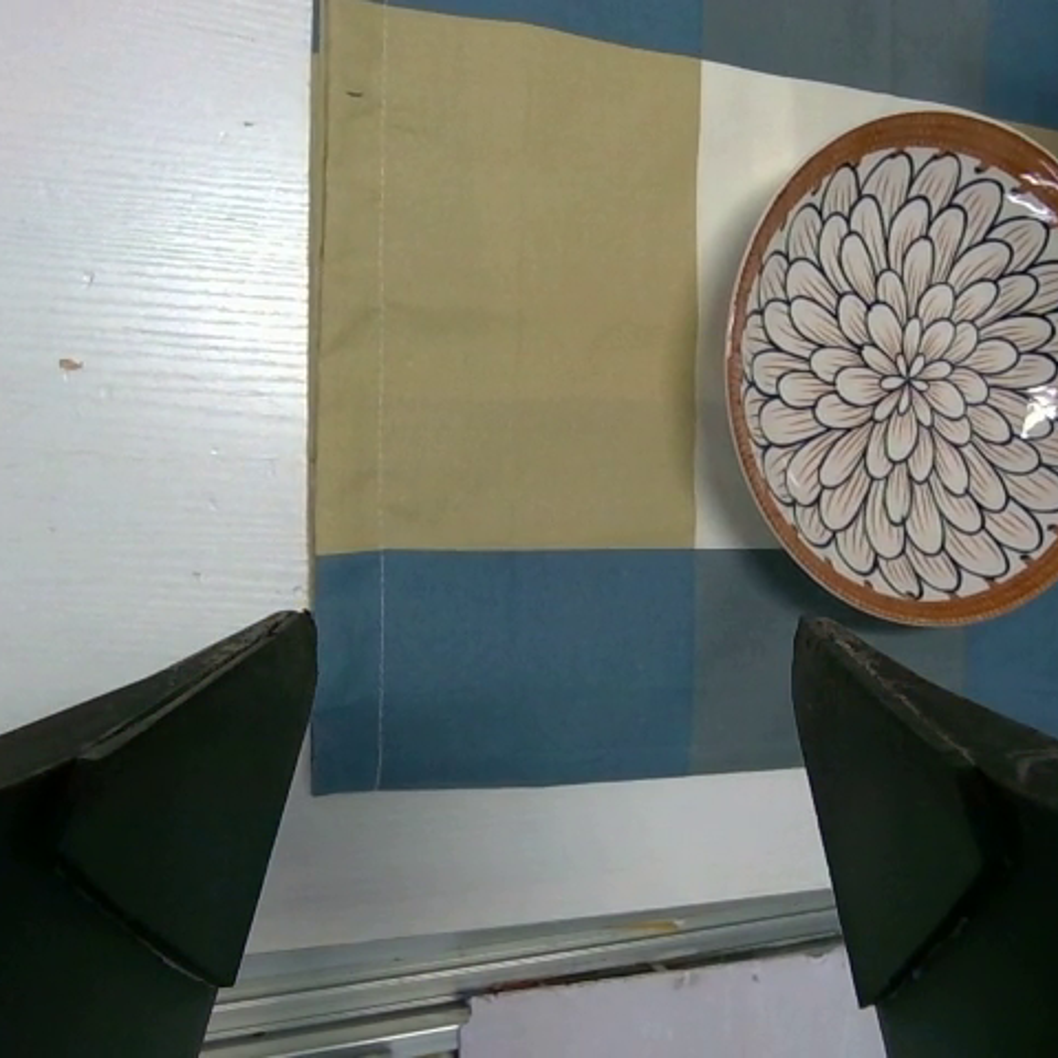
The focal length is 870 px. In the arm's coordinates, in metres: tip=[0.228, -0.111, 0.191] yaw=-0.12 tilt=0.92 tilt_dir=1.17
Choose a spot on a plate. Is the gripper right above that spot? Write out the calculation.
Plate: at (937, 373)
Where the gripper would land: (403, 576)
Error right in the picture ≈ 0.227 m
Error up in the picture ≈ 0.086 m
Picture right, in the arm's axes = (cos(yaw), sin(yaw)) = (cos(-0.12), sin(-0.12)) = (0.993, -0.120)
Picture up, in the arm's axes = (-sin(yaw), cos(yaw)) = (0.120, 0.993)
Move = error right × picture right + error up × picture up = 0.227 × (0.993, -0.120) + 0.086 × (0.120, 0.993) = (0.236, 0.058) m
New position = tip + move = (0.228, -0.111) + (0.236, 0.058) = (0.464, -0.053) m
Distance to move = √(0.236² + 0.058²) = 0.243 m
Lined up (within 0.02 m)? 0.243 ≥ 0.02, so no
